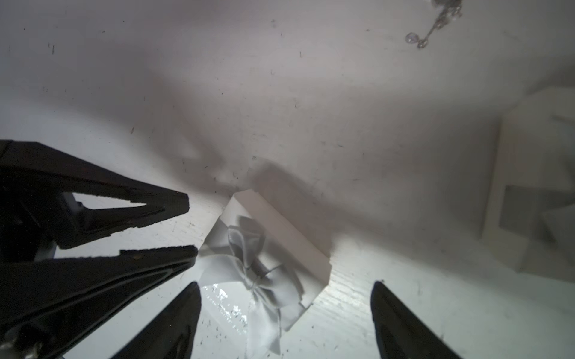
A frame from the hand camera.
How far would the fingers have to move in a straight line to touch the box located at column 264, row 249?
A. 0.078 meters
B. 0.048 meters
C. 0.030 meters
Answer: C. 0.030 meters
